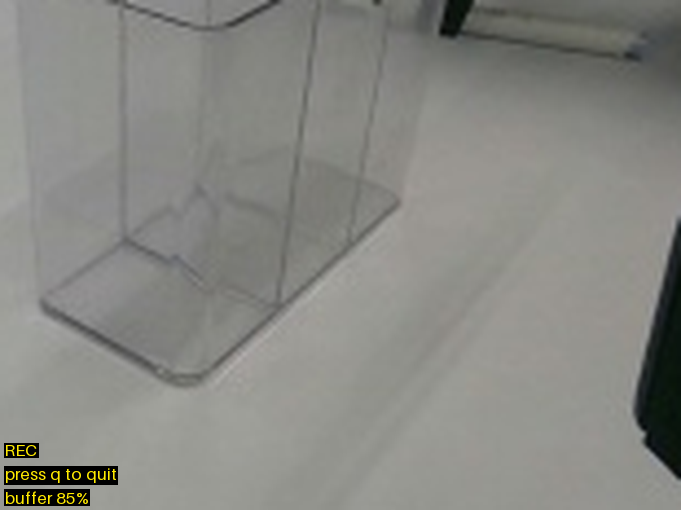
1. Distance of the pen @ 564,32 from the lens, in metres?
0.469
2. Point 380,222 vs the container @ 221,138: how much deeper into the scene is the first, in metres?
0.117
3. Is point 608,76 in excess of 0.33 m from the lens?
yes
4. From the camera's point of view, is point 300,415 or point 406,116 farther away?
point 406,116
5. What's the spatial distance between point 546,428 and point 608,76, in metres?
0.237
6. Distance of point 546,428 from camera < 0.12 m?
no
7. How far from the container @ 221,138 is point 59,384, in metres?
0.085
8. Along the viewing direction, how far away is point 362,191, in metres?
0.306
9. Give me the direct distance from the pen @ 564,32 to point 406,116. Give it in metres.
0.185
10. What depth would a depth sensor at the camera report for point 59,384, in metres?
0.248
